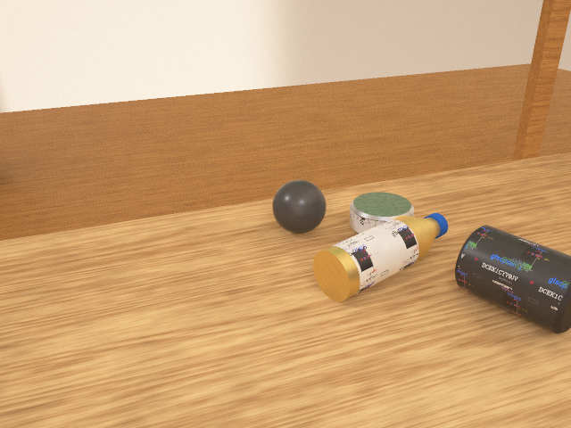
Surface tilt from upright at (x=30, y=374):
90°
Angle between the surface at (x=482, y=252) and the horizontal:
47°
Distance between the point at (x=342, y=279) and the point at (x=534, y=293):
180 mm
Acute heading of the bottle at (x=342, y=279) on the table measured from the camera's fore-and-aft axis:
53°
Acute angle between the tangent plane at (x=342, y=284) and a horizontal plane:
90°
